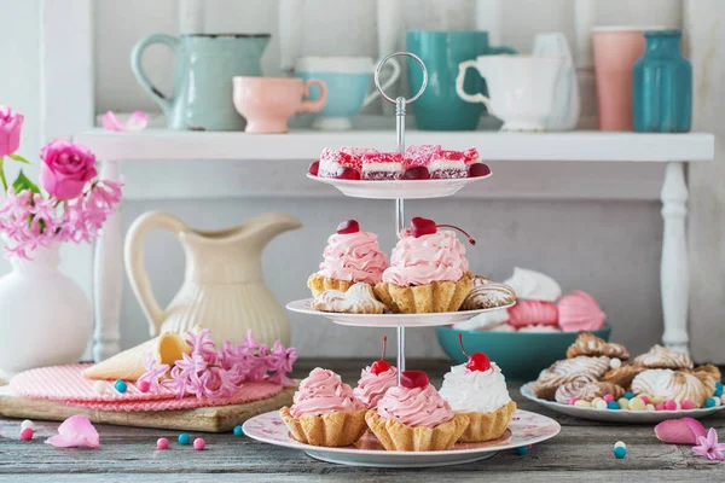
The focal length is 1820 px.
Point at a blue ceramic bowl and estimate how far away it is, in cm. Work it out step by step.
Position in the image: (512, 348)
Endpoints: (441, 347), (608, 339)
Size in pixels = √((608 − 441)² + (347 − 339)²) = 167 px
Actual size ≈ 17.3 cm
Depth = focal length × actual size ÷ size in pixels = 1820 × 17.3 ÷ 167 = 188.5 cm
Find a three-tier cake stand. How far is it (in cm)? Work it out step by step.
Position in the image: (367, 443)
Endpoints: (393, 56), (404, 465)
Size in pixels = √((404 − 393)² + (465 − 56)²) = 409 px
Actual size ≈ 34.8 cm
Depth = focal length × actual size ÷ size in pixels = 1820 × 34.8 ÷ 409 = 154.9 cm
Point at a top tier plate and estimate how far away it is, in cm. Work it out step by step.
Position in the image: (399, 188)
Endpoints: (307, 176), (488, 176)
Size in pixels = 488 − 307 = 181 px
Actual size ≈ 15.3 cm
Depth = focal length × actual size ÷ size in pixels = 1820 × 15.3 ÷ 181 = 153.8 cm
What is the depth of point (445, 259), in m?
1.553
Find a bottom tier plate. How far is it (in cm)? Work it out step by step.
Position in the image: (382, 458)
Endpoints: (249, 436), (558, 431)
Size in pixels = √((558 − 249)² + (436 − 431)²) = 309 px
Actual size ≈ 26.6 cm
Depth = focal length × actual size ÷ size in pixels = 1820 × 26.6 ÷ 309 = 156.7 cm
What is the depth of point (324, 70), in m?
1.977
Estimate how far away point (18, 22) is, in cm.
207.2
